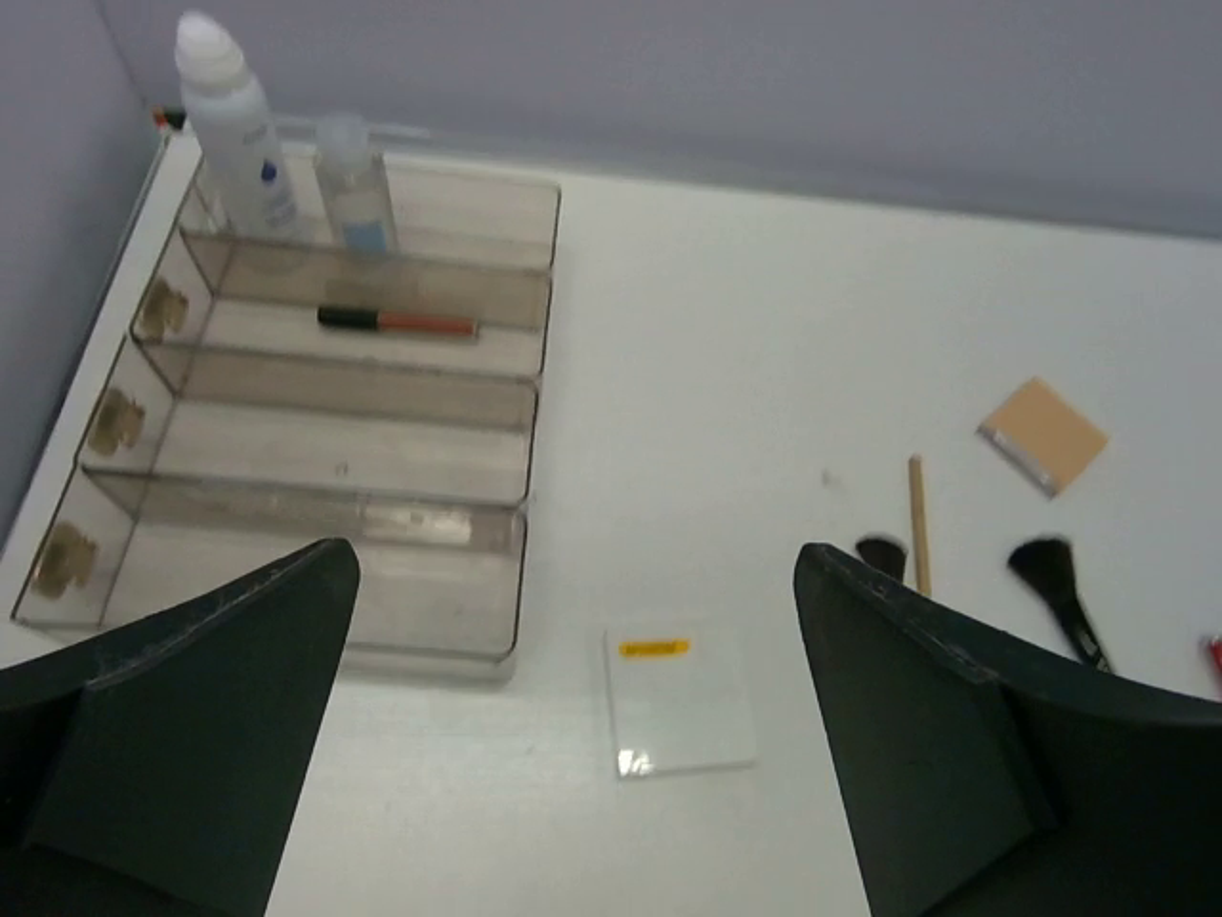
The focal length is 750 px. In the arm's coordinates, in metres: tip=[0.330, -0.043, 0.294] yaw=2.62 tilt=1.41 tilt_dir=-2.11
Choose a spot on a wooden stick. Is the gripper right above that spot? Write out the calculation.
Wooden stick: pixel (913, 463)
Where the gripper would land: (524, 766)
Gap right in the picture ≈ 0.246 m
Gap up in the picture ≈ 0.192 m
Picture right, in the arm's axes = (cos(yaw), sin(yaw)) = (cos(2.62), sin(2.62)) = (-0.867, 0.498)
Picture up, in the arm's axes = (-sin(yaw), cos(yaw)) = (-0.498, -0.867)
Move = gap right · picture right + gap up · picture up = 0.246 · (-0.867, 0.498) + 0.192 · (-0.498, -0.867) = (-0.309, -0.044) m
New position = tip + move = (0.330, -0.043) + (-0.309, -0.044) = (0.021, -0.087) m
Distance to move = √((-0.309)² + (-0.044)²) = 0.312 m
Lined up (within 0.02 m)? 0.312 ≥ 0.02, so no
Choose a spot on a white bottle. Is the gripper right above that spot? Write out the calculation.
White bottle: pixel (222, 94)
Where the gripper would land: (524, 766)
Gap right in the picture ≈ -0.186 m
Gap up in the picture ≈ 0.311 m
Picture right, in the arm's axes = (cos(yaw), sin(yaw)) = (cos(2.62), sin(2.62)) = (-0.867, 0.498)
Picture up, in the arm's axes = (-sin(yaw), cos(yaw)) = (-0.498, -0.867)
Move = gap right · picture right + gap up · picture up = -0.186 · (-0.867, 0.498) + 0.311 · (-0.498, -0.867) = (0.006, -0.362) m
New position = tip + move = (0.330, -0.043) + (0.006, -0.362) = (0.336, -0.405) m
Distance to move = √(0.006² + (-0.362)²) = 0.362 m
Lined up (within 0.02 m)? 0.362 ≥ 0.02, so no
